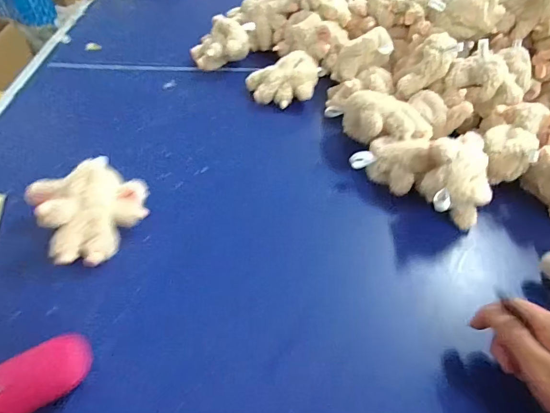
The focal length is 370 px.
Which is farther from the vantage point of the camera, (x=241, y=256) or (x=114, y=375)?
(x=241, y=256)

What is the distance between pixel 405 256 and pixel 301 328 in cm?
14.9

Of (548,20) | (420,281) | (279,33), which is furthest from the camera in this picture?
(279,33)

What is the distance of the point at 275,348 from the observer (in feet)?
1.249

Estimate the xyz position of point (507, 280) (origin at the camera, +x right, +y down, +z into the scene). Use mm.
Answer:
(262, 83, 417)

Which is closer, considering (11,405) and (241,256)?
(11,405)

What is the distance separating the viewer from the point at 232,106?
0.635 metres

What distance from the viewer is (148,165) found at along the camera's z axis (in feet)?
1.764

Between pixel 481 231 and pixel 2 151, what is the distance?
66.7 cm

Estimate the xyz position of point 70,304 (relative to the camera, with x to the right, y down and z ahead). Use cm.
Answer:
(-22.0, 10.5, 39.8)

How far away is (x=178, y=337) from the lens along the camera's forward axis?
1.234 ft

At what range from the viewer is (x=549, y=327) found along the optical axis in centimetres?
29.8

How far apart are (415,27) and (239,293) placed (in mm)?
545

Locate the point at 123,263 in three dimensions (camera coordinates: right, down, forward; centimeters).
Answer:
(-17.4, 6.5, 42.4)

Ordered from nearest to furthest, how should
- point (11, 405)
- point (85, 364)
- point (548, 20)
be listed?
point (11, 405)
point (85, 364)
point (548, 20)

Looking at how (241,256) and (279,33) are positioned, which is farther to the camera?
(279,33)

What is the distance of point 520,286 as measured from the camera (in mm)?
415

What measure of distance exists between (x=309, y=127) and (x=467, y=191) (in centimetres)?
26.4

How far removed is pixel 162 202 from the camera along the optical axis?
1.544 feet

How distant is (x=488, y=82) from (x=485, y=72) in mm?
16

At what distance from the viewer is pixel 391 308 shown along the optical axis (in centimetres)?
39.8

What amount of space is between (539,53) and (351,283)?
50.4 cm

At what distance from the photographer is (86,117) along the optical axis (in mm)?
602
